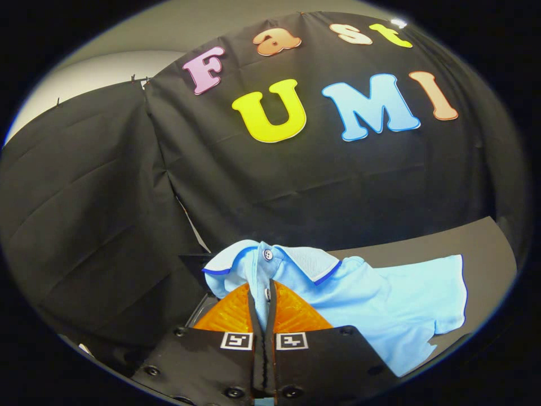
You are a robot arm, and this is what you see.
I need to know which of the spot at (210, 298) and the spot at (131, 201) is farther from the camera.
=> The spot at (131, 201) is farther.
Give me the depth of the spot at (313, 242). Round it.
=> Looks like 93 cm.
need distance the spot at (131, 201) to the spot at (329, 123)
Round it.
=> That's roughly 100 cm.
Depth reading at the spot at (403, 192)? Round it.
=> Approximately 67 cm.
